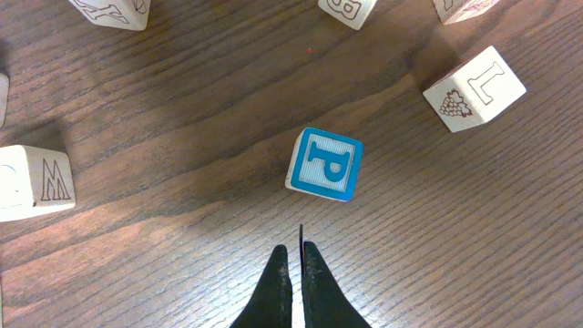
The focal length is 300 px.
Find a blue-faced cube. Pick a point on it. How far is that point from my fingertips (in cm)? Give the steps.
Where the fingertips would meet: pixel (288, 271), depth ≈ 9.5 cm
Blue-faced cube: pixel (324, 165), depth ≈ 13.8 cm
Forward = object depth - fingertip depth = 13.8 - 9.5 = 4.3 cm
Right of the fingertips ≈ 1.7 cm
Down from the fingertips ≈ -3.4 cm
Total distance = √(forward² + right² + down²) = √(4.3² + 1.7² + (-3.4)²) = 5.7 cm
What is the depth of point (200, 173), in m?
0.163
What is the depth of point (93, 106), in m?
0.162
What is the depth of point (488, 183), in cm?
17.7
